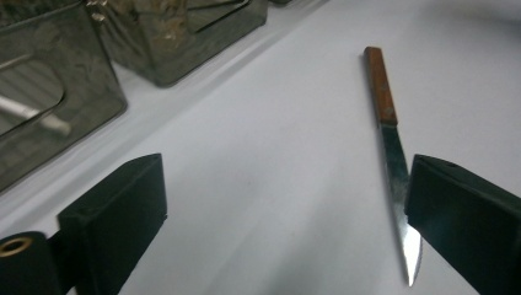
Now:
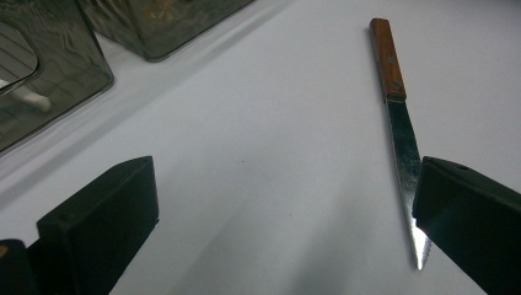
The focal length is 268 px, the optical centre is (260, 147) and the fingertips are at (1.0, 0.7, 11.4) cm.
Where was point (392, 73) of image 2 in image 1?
[385, 100]
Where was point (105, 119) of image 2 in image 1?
[120, 143]
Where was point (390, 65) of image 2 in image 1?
[382, 92]
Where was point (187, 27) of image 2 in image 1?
[195, 54]
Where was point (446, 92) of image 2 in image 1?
[435, 117]
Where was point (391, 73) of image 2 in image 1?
[383, 100]
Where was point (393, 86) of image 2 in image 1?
[386, 113]
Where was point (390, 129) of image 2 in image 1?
[383, 153]
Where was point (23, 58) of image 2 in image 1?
[52, 90]
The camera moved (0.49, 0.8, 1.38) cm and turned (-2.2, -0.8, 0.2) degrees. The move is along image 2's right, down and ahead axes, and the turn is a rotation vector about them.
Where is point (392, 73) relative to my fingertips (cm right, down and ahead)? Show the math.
Same point in image 1: (385, 100)
Lens distortion: small
Without the rotation = (385, 100) rotated by (2.2, 0.8, -0.2) degrees = (390, 89)
Shift in y = 89 - 73 = 16 px
Pixels from centre = 89 - 147 = -58 px
Depth = (focal length * move down - pixels from centre * move ahead) / shift = (268 * 0.8 - (-58) * 1.38) / 16 = (214.4 - (-80.04)) / 16 = 294.44 / 16 = 18.4 cm
Right of the camera: about 9.2 cm
Down from the camera: about -5.2 cm
Offset = (right, down, depth) - fingertips = (9.2, -5.2, 18.4) - (1.0, 0.7, 11.4) = (8.2, -5.9, 7.0) cm
Between the fingers? no
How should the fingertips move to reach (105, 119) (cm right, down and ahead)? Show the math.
Same point in image 1: (120, 143)
Lens distortion: small
Without the rotation = (120, 143) rotated by (2.2, 0.8, -0.2) degrees = (125, 133)
Shift in x = 125 - 105 = 20 px
Pixels from centre = 125 - 260 = -135 px
Depth = (focal length * move right - pixels from centre * move ahead) / shift = (268 * 0.49 - (-135) * 1.38) / 20 = (131.32 - (-186.3)) / 20 = 317.62 / 20 = 15.9 cm
Right of the camera: about -9.4 cm
Down from the camera: about -1.7 cm
Offset = (right, down, depth) - fingertips = (-9.4, -1.7, 15.9) - (1.0, 0.7, 11.4) = (-10.4, -2.4, 4.5) cm
Between the fingers? no
